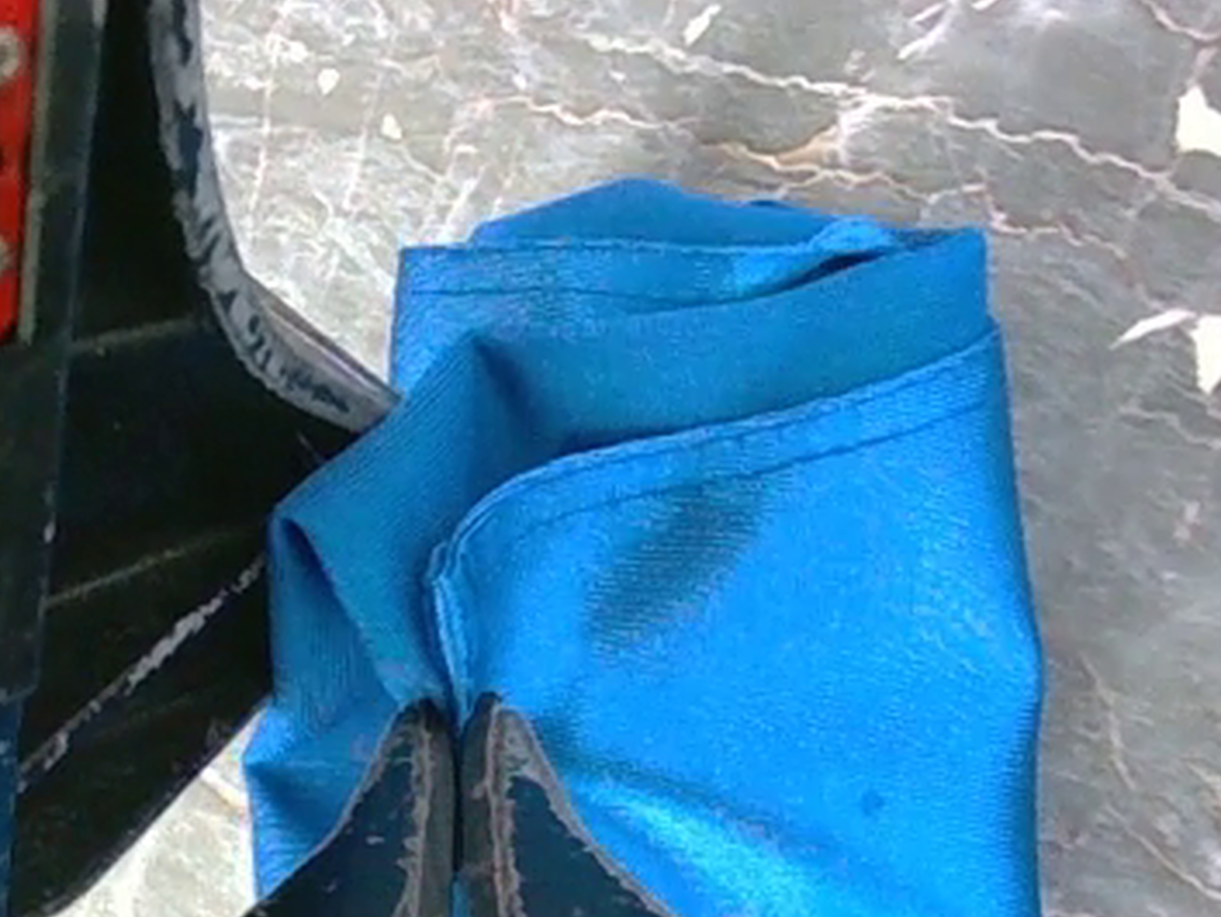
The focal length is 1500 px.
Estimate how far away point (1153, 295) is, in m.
0.17
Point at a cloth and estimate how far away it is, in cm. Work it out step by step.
Position in the image: (665, 517)
Edges: (274, 598), (1029, 598)
Size in pixels = 1029 - 274 = 755 px
True size: about 8.1 cm
Depth = focal length * true size / size in pixels = 1500 * 8.1 / 755 = 16.1 cm
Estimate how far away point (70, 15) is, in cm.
6.5
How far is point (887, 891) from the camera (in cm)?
16.0
